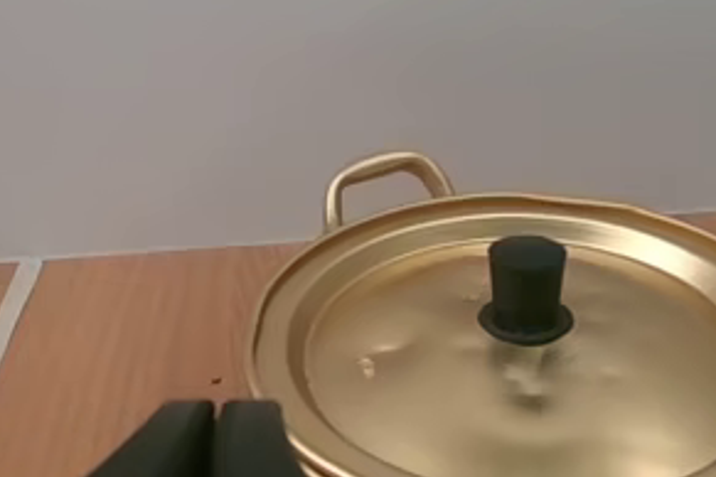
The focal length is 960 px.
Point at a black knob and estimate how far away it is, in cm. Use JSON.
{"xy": [525, 283], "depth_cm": 27.2}
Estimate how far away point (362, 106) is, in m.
0.470
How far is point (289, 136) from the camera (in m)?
0.477
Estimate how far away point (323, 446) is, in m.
0.250
